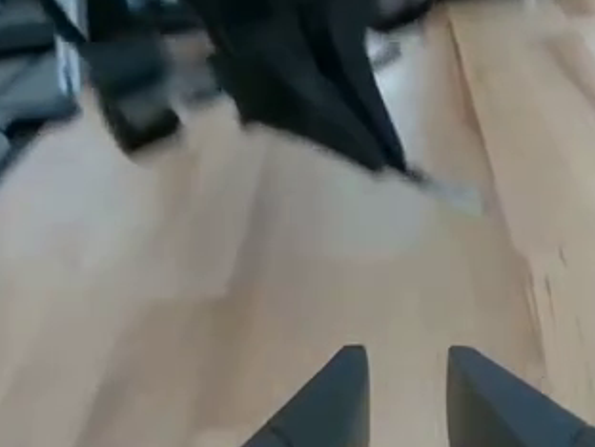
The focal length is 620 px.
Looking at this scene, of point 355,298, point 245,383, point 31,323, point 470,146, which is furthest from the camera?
point 470,146

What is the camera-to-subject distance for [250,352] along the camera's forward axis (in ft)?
0.88

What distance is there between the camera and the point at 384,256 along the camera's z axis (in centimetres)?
30.4

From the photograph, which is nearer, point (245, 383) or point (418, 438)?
point (418, 438)

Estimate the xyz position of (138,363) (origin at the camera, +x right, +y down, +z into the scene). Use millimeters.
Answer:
(-70, 63, 279)

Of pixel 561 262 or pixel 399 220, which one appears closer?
pixel 561 262

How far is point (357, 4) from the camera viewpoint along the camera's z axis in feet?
0.97

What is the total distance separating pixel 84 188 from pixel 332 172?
167 mm

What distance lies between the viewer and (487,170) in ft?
1.14

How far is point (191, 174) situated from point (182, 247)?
0.260 ft

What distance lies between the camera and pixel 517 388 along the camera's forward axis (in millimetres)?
83

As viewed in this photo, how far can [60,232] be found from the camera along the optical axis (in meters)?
0.39

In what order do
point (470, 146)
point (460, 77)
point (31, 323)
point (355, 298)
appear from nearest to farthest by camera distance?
point (355, 298), point (31, 323), point (470, 146), point (460, 77)

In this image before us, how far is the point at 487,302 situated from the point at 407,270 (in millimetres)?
44

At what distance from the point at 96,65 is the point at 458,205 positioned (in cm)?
18.5

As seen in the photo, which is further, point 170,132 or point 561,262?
point 170,132

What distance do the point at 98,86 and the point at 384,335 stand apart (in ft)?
0.52

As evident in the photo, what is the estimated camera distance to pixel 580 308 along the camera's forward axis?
249 millimetres

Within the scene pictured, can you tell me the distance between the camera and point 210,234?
350 millimetres

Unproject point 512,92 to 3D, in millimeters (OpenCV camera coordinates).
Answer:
(146, -88, 417)

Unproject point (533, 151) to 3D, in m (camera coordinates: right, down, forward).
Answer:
(0.137, -0.041, 0.352)

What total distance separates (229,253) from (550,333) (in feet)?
0.55

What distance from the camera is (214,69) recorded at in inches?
11.86
